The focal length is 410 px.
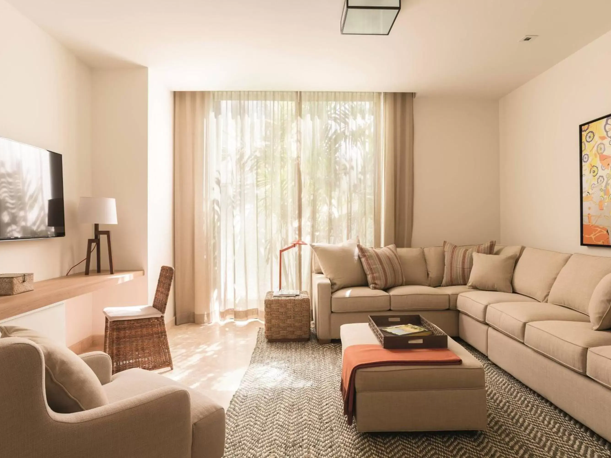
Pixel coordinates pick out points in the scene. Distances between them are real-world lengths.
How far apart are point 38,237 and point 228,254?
2024 mm

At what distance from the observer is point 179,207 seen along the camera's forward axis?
4780mm

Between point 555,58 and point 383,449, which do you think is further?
point 555,58

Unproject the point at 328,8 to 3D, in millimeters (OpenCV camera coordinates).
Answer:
(164, -1580, 2928)

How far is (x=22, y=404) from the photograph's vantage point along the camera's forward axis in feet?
3.48

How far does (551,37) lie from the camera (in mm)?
3345

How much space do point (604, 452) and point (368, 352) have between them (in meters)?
1.22

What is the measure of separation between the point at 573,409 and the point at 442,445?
82cm

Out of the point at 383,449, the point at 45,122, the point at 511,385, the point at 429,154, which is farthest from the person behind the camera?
the point at 429,154

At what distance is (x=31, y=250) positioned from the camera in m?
3.19

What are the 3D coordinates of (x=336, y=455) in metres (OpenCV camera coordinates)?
(0.15, 1.11, 2.00)

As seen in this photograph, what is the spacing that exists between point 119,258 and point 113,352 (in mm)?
1171

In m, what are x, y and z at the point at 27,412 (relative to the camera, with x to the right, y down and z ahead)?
(-0.72, 0.48, 1.08)

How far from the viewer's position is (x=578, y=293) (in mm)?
2968

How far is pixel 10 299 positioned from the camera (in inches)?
98.4

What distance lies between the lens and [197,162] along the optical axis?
4793mm

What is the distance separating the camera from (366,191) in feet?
16.0

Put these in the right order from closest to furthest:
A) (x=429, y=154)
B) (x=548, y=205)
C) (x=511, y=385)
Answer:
(x=511, y=385)
(x=548, y=205)
(x=429, y=154)

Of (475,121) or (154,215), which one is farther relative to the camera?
(475,121)

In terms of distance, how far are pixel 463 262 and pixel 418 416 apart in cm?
246

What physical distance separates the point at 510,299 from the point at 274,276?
2.53 m

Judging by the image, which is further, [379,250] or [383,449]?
[379,250]

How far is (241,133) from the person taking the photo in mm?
4822
